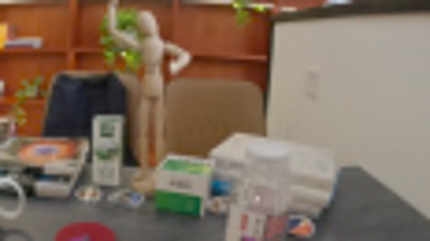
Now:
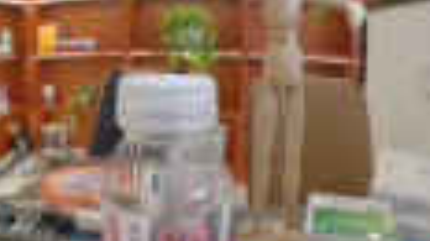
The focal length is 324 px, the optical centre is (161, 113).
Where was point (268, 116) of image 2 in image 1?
[144, 113]
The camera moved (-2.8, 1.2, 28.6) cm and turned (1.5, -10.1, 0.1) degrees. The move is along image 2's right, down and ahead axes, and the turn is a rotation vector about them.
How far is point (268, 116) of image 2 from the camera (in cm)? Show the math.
Same point in image 1: (144, 113)
Lens distortion: too large to triangulate
Estimated depth ≈ 29.2 cm
